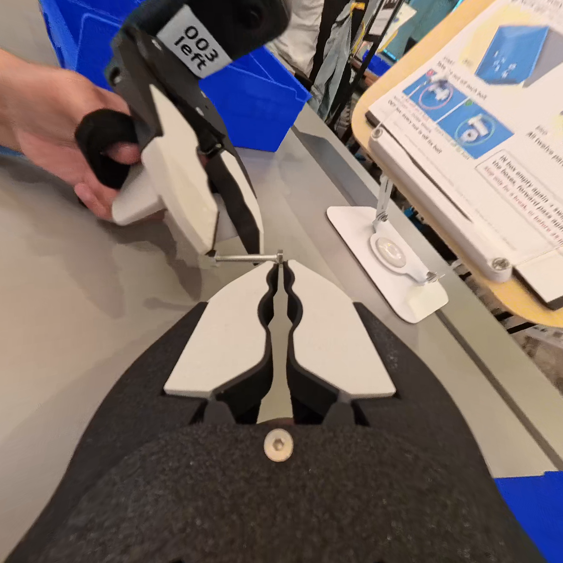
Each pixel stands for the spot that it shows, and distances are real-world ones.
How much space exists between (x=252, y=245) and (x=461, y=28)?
1.168ft

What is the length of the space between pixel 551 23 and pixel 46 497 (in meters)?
0.529

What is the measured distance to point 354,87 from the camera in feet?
3.331

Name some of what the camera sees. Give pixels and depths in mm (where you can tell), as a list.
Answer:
- white stand (390, 262): 380 mm
- nut (279, 255)
- bolt (240, 258): 142 mm
- printed instruction sheet (457, 152): 249 mm

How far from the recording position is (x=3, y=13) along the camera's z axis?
0.311 m

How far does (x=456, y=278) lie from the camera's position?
1.573 feet

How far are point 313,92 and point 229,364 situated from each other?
4.632 feet

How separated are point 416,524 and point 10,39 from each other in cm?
55.1

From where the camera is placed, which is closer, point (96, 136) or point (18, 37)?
point (96, 136)

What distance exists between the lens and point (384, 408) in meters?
0.060

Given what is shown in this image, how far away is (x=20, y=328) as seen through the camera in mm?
147

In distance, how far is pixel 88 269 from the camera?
18.4 cm

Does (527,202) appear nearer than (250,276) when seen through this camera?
No

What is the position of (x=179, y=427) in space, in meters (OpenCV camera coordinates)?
(-0.024, 0.034, 0.056)

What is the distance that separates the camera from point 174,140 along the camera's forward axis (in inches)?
4.66

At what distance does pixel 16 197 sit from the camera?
0.624 feet

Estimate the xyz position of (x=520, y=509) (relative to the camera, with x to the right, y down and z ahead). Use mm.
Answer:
(190, 180, 187)

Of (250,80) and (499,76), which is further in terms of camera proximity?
(250,80)
